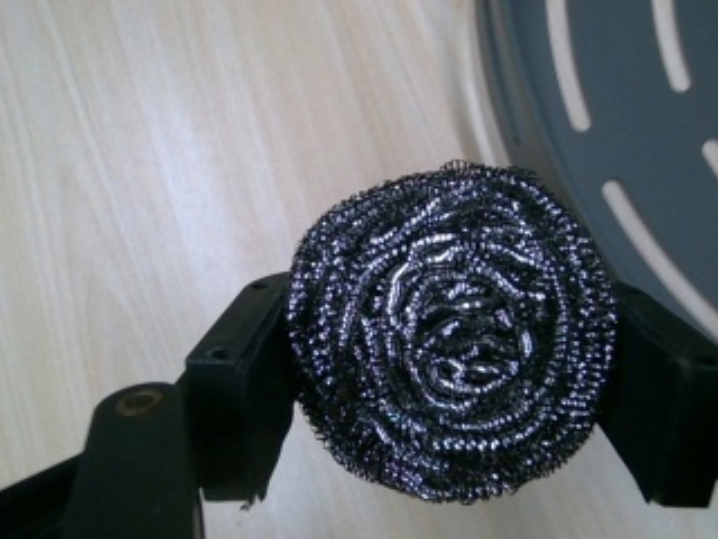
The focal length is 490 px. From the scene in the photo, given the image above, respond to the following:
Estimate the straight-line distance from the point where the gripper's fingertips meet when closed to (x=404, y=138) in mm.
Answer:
94

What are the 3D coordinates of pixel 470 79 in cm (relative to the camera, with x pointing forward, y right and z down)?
(18.5, 4.3, -7.3)

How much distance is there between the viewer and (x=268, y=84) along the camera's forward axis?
0.194m

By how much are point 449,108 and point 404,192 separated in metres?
0.131

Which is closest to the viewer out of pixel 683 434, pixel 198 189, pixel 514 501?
pixel 683 434

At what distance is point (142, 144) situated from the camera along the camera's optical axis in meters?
0.198

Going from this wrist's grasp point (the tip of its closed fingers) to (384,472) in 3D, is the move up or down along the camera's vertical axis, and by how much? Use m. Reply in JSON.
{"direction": "down", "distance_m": 0.021}

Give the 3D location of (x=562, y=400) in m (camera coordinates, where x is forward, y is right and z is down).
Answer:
(0.063, 0.027, 0.018)

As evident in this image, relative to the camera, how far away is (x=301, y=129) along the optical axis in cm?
19.1

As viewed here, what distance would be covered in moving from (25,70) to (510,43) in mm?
194

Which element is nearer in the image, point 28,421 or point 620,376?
point 620,376

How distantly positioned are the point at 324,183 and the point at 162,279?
0.073 metres

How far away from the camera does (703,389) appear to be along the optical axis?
0.196 ft

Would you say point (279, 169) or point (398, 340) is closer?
point (398, 340)

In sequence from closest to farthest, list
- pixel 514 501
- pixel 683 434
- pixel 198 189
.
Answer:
pixel 683 434 → pixel 514 501 → pixel 198 189

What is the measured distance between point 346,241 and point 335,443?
2.9cm

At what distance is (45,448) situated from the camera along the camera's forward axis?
0.193 meters

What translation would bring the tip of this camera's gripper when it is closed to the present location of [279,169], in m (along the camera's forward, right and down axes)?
(0.079, -0.046, -0.045)

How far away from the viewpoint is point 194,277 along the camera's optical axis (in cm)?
19.2

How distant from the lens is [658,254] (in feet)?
0.567

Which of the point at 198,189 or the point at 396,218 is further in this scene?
the point at 198,189

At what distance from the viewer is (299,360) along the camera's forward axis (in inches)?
2.77

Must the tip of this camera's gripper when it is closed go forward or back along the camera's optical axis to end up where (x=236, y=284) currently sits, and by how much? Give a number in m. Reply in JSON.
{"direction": "forward", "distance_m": 0.078}

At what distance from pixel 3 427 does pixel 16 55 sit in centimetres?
14.9

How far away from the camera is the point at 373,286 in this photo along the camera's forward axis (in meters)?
0.065

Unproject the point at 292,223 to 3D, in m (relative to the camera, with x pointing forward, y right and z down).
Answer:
(0.189, -0.025, -0.018)
